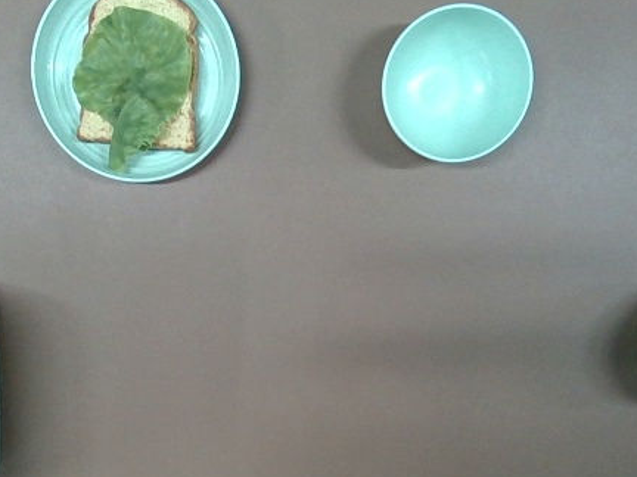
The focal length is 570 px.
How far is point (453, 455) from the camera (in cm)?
64.6
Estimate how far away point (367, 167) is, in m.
0.579
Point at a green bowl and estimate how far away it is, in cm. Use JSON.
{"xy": [457, 77], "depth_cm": 54.7}
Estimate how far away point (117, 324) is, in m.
0.619
